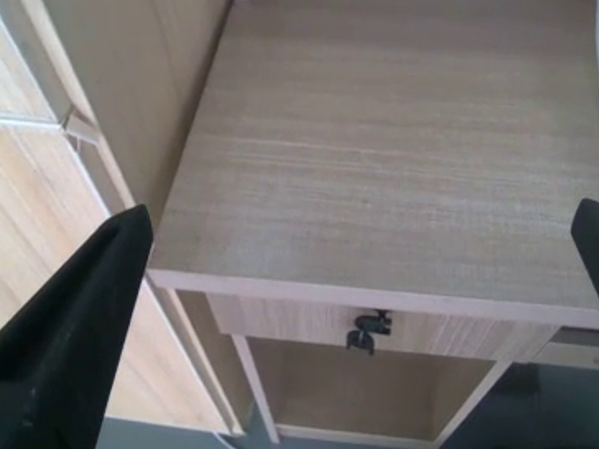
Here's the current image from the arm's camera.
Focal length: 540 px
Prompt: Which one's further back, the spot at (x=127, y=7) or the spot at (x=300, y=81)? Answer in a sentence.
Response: Comparing the spot at (x=300, y=81) and the spot at (x=127, y=7), the more distant object is the spot at (x=300, y=81).

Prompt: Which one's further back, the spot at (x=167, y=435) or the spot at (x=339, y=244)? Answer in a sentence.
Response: Comparing the spot at (x=339, y=244) and the spot at (x=167, y=435), the more distant object is the spot at (x=167, y=435).

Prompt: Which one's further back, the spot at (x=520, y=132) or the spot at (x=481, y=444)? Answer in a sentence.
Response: Comparing the spot at (x=481, y=444) and the spot at (x=520, y=132), the more distant object is the spot at (x=481, y=444).

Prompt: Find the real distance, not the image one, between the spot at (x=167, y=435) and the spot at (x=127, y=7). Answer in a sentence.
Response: The segment joining the spot at (x=167, y=435) and the spot at (x=127, y=7) has a length of 86.3 centimeters.

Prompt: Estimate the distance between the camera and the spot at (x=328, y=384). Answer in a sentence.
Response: Looking through the camera, the spot at (x=328, y=384) is about 93.5 centimeters away.

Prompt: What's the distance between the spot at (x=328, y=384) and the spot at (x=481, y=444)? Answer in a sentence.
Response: Measured in 3D, the distance from the spot at (x=328, y=384) to the spot at (x=481, y=444) is 33.0 centimeters.

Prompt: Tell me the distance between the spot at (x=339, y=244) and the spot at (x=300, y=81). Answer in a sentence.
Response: The actual distance between the spot at (x=339, y=244) and the spot at (x=300, y=81) is close to 18.1 centimeters.

